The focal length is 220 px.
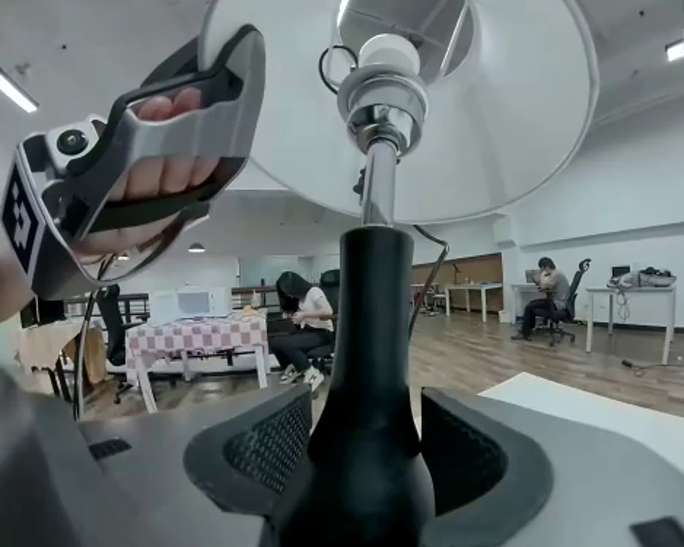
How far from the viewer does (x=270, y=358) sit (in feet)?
8.14

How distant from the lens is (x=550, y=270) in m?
2.24

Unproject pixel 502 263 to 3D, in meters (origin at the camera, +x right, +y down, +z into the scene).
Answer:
(3.314, -0.234, 3.897)

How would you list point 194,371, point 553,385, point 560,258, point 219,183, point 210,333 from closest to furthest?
point 219,183 < point 553,385 < point 210,333 < point 194,371 < point 560,258

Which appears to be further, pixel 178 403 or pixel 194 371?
pixel 194 371

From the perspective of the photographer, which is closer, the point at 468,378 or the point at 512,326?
the point at 468,378

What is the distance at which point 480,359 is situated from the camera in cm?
213.0

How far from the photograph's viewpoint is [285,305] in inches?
79.80

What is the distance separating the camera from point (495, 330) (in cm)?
316.4

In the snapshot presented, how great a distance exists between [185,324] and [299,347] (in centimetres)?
92.1

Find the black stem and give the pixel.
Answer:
(371, 350)

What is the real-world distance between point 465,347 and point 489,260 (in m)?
2.62

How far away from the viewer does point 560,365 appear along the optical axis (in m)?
1.49

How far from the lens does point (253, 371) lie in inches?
92.47

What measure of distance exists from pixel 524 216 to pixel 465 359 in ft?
10.40

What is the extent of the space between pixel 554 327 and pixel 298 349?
134.63 inches

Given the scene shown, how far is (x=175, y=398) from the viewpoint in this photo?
1.69 m

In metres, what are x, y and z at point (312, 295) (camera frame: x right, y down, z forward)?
(-0.268, 0.199, 2.014)
